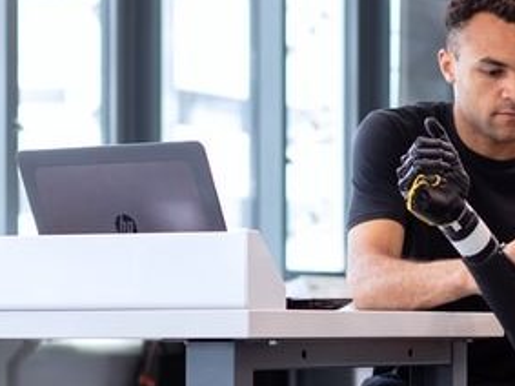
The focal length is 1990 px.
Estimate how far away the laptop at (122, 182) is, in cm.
251.6
